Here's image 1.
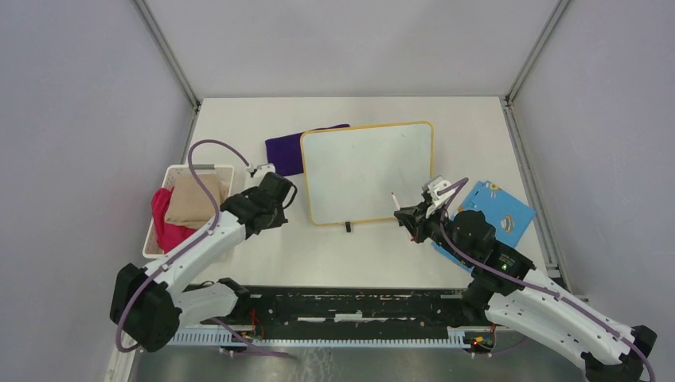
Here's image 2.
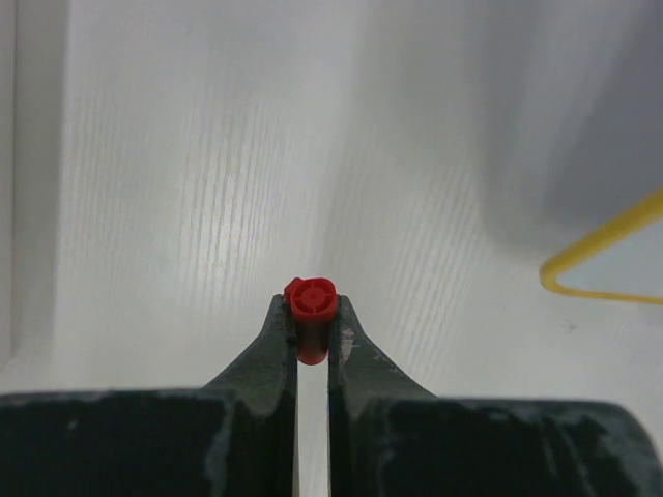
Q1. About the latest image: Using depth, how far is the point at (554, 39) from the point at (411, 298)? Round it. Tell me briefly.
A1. approx 14 centimeters

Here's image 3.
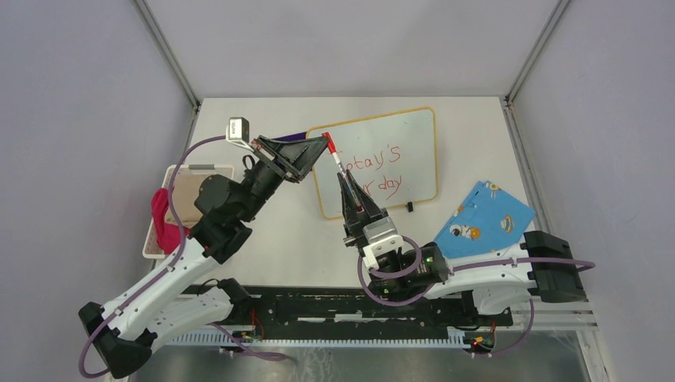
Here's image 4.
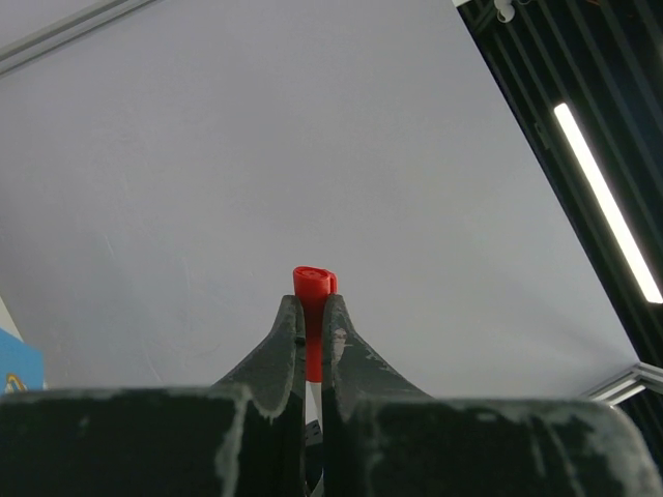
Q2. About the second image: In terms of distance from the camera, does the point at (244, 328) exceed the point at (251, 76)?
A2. Yes.

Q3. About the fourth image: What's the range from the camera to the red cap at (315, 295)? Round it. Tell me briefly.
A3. About 14 centimeters from the camera.

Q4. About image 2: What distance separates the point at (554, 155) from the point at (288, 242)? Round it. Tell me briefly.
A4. 14 centimeters

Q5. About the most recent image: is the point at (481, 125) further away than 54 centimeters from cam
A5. Yes.

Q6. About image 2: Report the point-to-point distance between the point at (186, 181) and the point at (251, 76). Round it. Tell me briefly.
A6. I'd say 6 centimeters.

